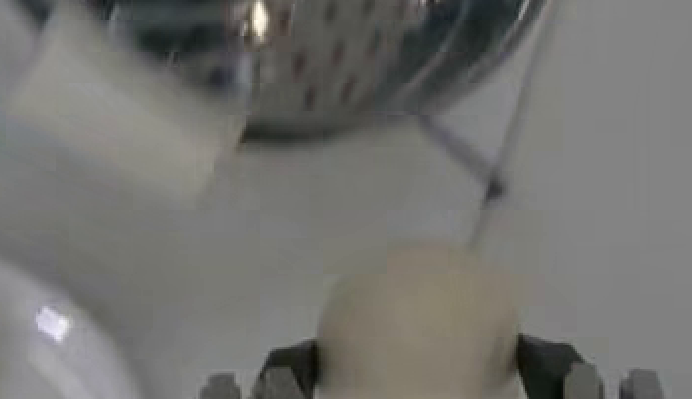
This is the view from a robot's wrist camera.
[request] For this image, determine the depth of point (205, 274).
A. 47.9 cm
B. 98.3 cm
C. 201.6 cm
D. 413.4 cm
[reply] A
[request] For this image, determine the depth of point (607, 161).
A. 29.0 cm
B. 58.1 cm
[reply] B
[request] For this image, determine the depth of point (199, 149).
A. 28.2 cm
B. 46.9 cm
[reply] A
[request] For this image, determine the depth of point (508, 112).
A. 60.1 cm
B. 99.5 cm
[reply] A
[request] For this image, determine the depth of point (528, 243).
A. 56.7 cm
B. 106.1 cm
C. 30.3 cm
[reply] A
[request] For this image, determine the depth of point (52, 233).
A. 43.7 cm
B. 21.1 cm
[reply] A
